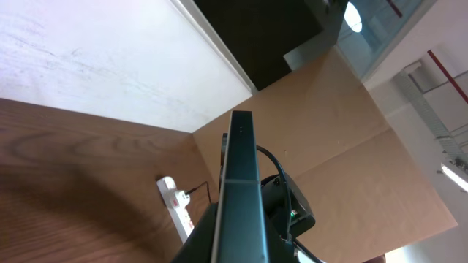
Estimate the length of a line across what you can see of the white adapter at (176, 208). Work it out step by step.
Actual size ≈ 6.2 cm
Opposite edges: (169, 212), (188, 203)
Size in the image = √((188 - 169)² + (212 - 203)²) = 21 px
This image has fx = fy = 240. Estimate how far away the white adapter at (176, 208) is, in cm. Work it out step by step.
Depth = focal length × actual size / size in the image = 240 × 6.2 / 21 = 70.9 cm
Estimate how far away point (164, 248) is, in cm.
60.6
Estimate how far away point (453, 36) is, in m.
2.09
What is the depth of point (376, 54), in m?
2.10
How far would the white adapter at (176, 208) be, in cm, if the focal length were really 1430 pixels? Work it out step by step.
Depth = focal length × actual size / size in the image = 1430 × 6.2 / 21 = 422.2 cm
